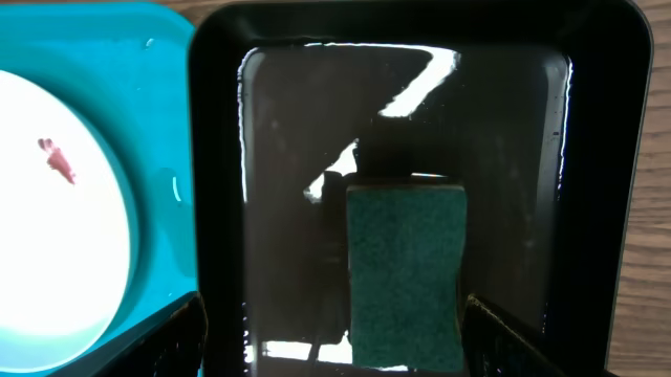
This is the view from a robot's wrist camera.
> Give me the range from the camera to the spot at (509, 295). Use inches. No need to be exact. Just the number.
7
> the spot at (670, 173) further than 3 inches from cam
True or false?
true
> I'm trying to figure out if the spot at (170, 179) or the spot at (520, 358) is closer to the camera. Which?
spot at (520, 358)
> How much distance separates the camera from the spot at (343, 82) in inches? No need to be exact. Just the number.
7
